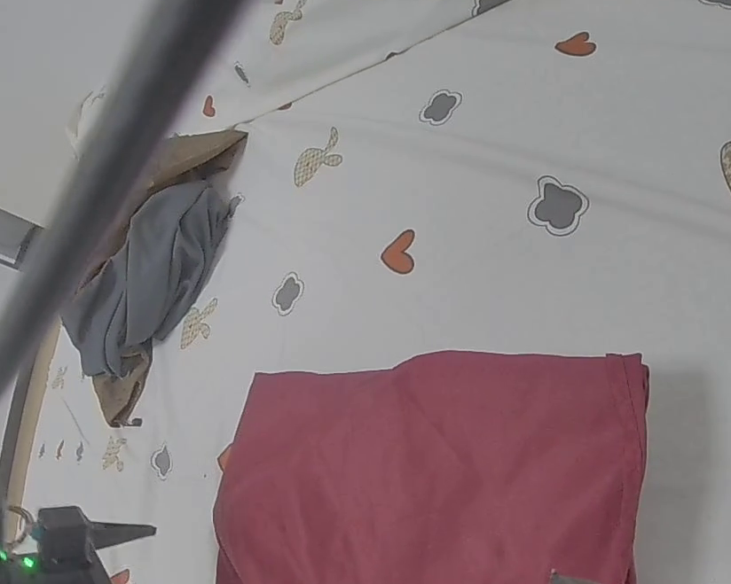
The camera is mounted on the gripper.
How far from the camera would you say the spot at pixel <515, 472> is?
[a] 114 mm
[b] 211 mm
b
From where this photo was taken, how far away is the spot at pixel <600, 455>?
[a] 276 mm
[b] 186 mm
b
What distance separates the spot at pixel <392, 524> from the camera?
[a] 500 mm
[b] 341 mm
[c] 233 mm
c
